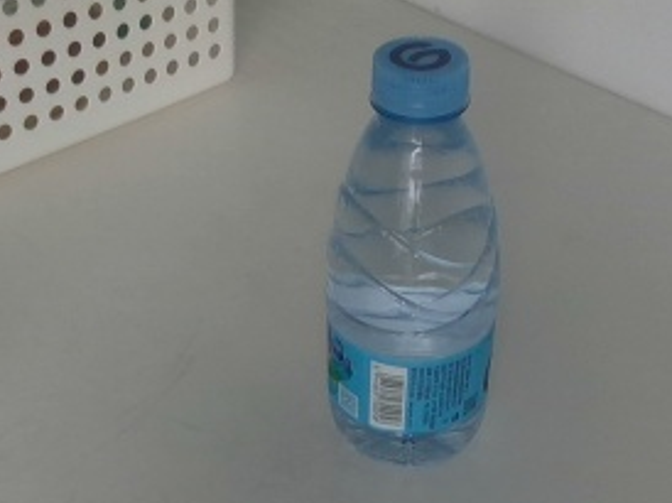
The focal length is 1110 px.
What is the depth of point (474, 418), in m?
0.45
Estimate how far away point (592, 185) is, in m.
0.61
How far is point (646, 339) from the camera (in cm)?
51.5
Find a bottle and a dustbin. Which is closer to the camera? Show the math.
Bottle: pixel (413, 271), depth ≈ 39.0 cm
Dustbin: pixel (8, 74), depth ≈ 56.5 cm
Comparison: 39.0 < 56.5
Closer to the camera: bottle
